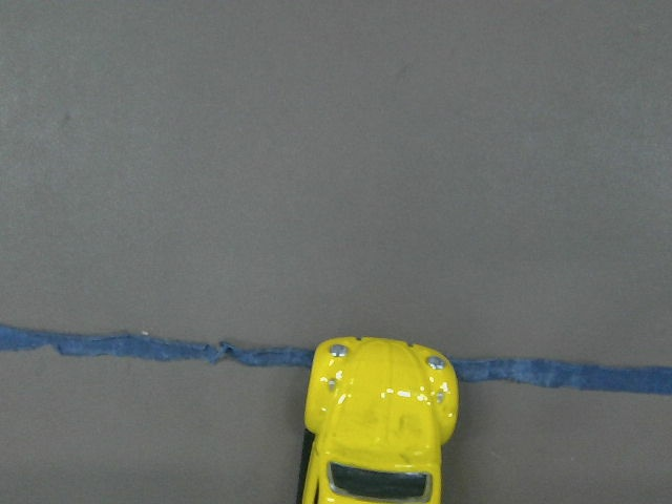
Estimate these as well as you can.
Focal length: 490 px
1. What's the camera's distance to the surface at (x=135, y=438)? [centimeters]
Roughly 17.3 centimetres.
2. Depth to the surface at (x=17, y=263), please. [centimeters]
Roughly 17.7 centimetres.
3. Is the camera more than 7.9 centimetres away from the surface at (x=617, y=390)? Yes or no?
Yes.
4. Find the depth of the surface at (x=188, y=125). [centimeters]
Roughly 18.3 centimetres.
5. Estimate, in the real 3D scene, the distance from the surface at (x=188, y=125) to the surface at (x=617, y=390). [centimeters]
Roughly 18.5 centimetres.
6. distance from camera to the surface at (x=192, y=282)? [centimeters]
Roughly 17.8 centimetres.
